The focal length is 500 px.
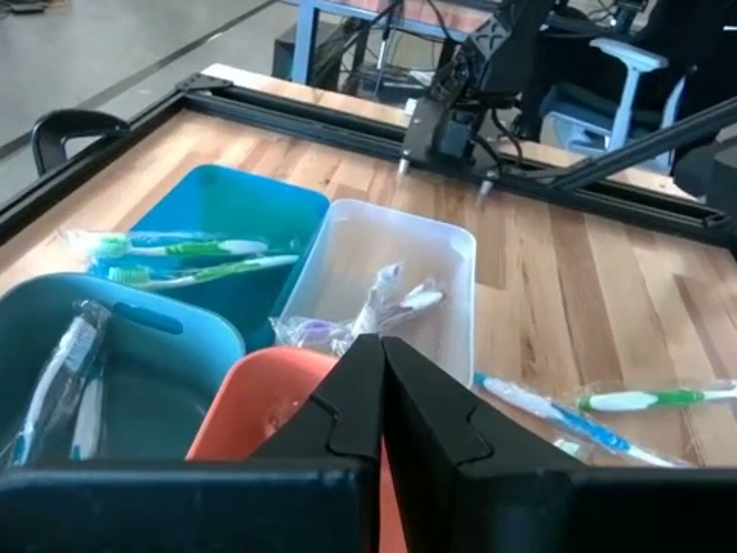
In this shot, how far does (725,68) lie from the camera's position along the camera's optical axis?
176.9 cm

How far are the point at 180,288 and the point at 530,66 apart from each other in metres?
0.447

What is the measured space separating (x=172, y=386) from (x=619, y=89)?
2.084 metres

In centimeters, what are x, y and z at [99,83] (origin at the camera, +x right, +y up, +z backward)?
(-148.0, 105.9, -262.1)

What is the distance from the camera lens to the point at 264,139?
64.1 cm

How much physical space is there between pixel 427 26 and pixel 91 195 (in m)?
1.289

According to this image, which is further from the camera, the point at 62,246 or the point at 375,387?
the point at 62,246

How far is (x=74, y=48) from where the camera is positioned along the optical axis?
2.946 m

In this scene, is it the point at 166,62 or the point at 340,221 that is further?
the point at 166,62

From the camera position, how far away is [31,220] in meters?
0.430

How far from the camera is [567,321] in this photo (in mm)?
475

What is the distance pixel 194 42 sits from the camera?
3.334 m

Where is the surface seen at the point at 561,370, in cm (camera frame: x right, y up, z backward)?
(15.9, -7.9, -42.4)

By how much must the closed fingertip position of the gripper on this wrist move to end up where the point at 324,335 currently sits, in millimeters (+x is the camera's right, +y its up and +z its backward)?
(-30, -18, -207)

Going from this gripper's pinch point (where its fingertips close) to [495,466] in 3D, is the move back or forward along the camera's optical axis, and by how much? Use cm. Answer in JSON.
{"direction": "back", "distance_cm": 5.2}

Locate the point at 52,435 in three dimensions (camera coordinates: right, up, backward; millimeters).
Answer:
(-176, -89, -264)

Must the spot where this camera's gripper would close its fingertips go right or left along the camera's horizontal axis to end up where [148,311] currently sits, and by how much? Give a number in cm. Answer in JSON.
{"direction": "left", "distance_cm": 13.7}

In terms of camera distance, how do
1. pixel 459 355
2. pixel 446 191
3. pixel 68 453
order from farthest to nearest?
pixel 446 191
pixel 459 355
pixel 68 453

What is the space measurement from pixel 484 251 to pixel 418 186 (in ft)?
0.430

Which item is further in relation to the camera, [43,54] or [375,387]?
[43,54]

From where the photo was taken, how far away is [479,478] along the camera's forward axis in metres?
0.054

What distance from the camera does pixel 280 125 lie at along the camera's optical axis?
0.659 meters

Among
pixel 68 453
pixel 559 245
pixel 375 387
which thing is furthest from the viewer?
pixel 559 245

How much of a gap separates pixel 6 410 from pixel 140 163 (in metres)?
0.336

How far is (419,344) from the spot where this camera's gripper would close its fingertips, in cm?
30.8

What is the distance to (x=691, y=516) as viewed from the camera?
0.037 m

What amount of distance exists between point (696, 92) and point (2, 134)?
9.110 ft
